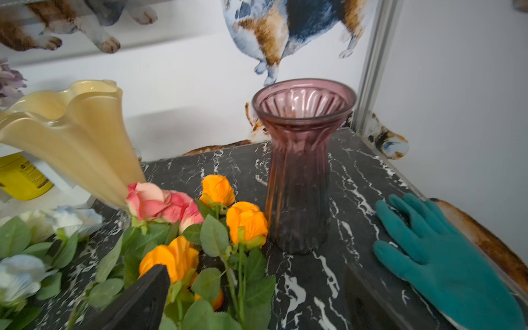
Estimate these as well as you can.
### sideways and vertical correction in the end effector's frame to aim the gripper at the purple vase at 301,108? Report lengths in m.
right: 0.047 m / up: 0.049 m

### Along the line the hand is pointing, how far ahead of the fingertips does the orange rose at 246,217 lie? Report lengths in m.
0.156 m

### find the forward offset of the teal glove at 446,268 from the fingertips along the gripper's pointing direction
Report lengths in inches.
3.7 in

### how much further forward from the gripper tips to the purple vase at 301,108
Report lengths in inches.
6.3 in

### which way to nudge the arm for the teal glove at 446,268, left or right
right

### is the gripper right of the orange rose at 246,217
yep

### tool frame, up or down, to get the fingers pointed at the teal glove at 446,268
down

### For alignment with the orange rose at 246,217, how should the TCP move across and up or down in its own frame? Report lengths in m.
left: 0.021 m / down: 0.100 m

